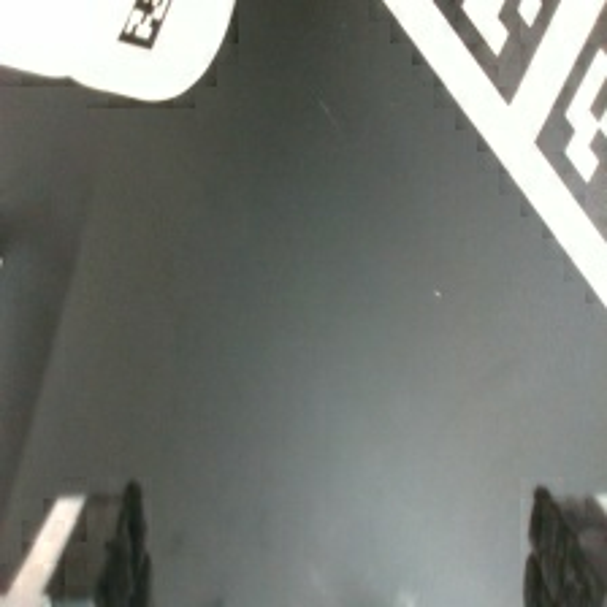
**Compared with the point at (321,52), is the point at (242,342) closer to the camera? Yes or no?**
No.

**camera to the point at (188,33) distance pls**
Approximately 0.168 meters.

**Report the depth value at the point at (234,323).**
The depth is 0.213 meters.

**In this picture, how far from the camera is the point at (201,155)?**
It's about 0.199 meters away.

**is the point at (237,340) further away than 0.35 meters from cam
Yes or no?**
No.

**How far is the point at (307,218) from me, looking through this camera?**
Close to 0.199 meters.

